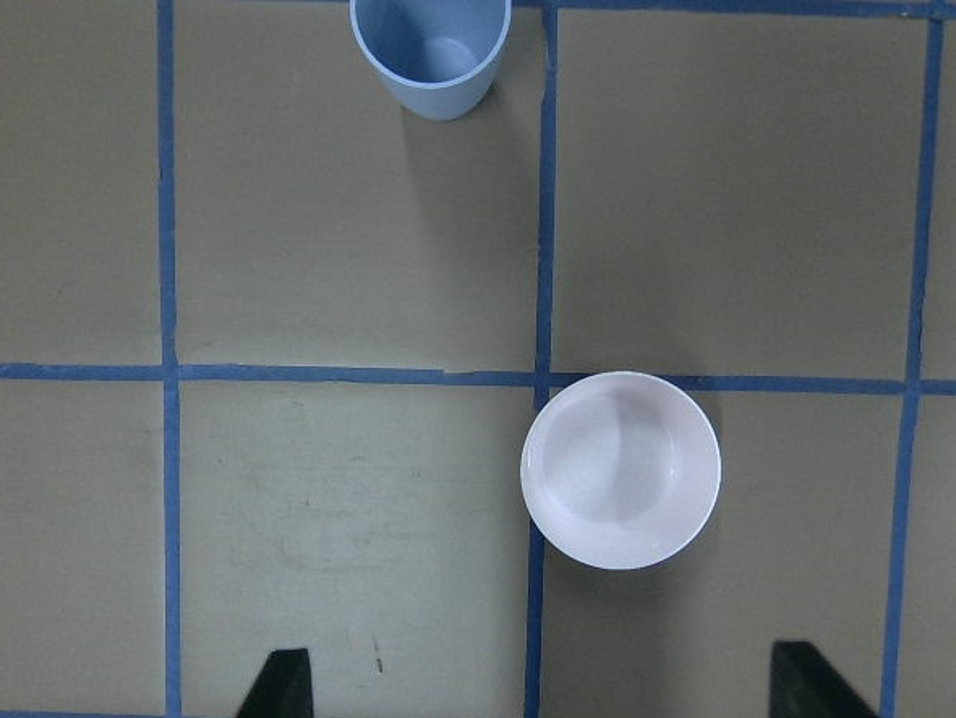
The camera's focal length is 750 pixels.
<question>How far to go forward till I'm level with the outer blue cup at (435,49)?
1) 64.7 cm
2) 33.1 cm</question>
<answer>2) 33.1 cm</answer>
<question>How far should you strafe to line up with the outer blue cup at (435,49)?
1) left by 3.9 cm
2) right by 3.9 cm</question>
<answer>1) left by 3.9 cm</answer>
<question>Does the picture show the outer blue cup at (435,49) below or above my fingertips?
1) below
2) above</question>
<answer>2) above</answer>
